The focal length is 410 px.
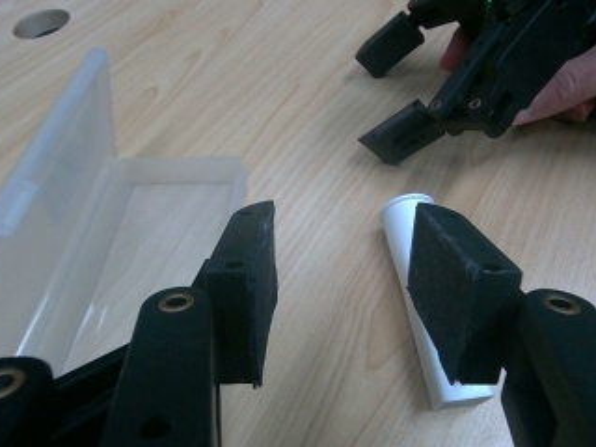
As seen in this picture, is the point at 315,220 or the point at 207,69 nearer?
the point at 315,220

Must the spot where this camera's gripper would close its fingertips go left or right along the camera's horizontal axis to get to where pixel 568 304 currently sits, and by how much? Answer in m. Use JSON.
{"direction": "right", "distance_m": 0.035}

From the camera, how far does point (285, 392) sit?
0.541 ft

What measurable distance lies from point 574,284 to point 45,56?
40.0 cm

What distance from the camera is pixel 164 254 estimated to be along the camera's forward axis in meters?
0.209

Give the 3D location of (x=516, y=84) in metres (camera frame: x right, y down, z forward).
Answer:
(0.094, -0.060, 0.171)

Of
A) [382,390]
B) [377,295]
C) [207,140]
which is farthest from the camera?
[207,140]

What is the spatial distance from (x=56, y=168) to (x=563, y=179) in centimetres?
23.9

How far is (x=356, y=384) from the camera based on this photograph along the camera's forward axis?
164 mm

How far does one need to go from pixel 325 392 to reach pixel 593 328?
0.389 ft

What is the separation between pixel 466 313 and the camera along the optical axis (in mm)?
75

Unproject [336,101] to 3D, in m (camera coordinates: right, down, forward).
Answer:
(0.025, -0.080, 0.265)

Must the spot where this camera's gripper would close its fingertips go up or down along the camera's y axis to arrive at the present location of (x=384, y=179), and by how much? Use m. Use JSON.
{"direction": "up", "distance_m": 0.032}

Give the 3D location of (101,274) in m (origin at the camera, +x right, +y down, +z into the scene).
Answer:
(-0.099, 0.026, 0.206)

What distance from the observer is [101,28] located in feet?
1.146

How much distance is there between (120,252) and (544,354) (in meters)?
0.200

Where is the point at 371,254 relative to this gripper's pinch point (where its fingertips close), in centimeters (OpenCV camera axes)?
(2.4, 0.7, 8.4)

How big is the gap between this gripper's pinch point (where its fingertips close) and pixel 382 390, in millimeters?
80

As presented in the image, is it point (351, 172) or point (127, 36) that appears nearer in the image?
point (351, 172)

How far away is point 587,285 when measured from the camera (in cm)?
17.7

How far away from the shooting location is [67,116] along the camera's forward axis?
147 millimetres

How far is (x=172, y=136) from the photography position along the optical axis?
26.1 centimetres

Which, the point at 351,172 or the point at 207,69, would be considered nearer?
the point at 351,172

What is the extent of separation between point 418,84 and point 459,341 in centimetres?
22.7

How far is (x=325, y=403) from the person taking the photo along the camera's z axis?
0.528 ft

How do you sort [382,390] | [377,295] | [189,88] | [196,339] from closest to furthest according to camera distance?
[196,339] → [382,390] → [377,295] → [189,88]

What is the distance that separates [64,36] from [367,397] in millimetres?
374
